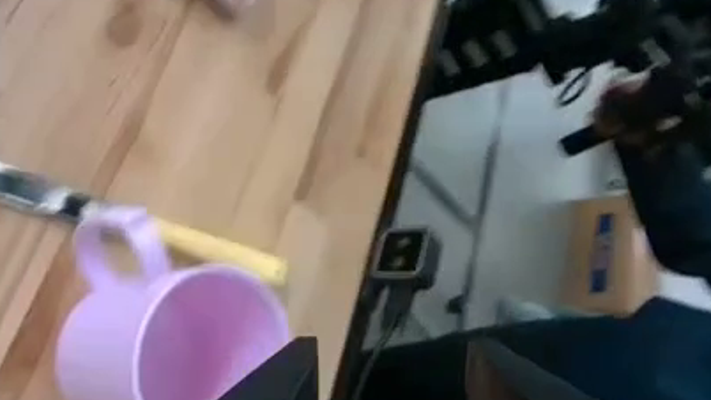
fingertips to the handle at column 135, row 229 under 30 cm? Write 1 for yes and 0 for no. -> 1
